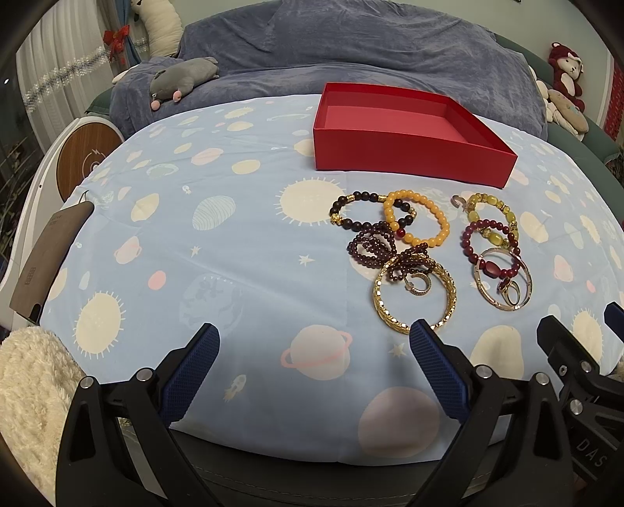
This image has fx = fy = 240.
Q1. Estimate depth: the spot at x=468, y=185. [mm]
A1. Somewhere near 229 millimetres.

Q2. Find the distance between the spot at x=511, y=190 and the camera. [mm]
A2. It's about 225 millimetres away.

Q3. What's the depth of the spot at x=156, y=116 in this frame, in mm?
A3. 820 millimetres from the camera.

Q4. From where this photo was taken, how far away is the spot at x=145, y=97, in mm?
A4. Roughly 766 millimetres.

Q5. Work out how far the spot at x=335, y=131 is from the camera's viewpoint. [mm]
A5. It's roughly 209 millimetres from the lens.

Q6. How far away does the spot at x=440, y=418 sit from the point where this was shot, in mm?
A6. Roughly 97 millimetres.

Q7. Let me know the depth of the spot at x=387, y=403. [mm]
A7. Looks like 109 millimetres.

